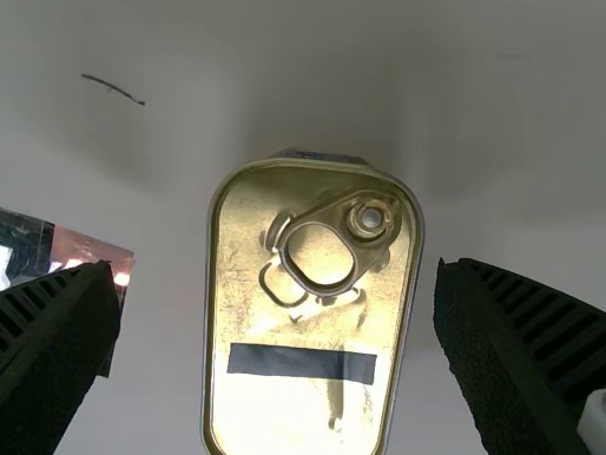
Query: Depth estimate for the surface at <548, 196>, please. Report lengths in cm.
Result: about 16.6 centimetres
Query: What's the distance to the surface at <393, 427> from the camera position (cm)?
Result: about 19.6 centimetres
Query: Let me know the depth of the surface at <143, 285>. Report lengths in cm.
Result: about 18.5 centimetres
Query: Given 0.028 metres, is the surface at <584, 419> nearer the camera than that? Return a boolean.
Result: false
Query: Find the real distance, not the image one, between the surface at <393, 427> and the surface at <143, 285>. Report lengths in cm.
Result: about 12.1 centimetres
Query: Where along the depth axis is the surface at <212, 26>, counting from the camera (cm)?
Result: about 15.8 centimetres
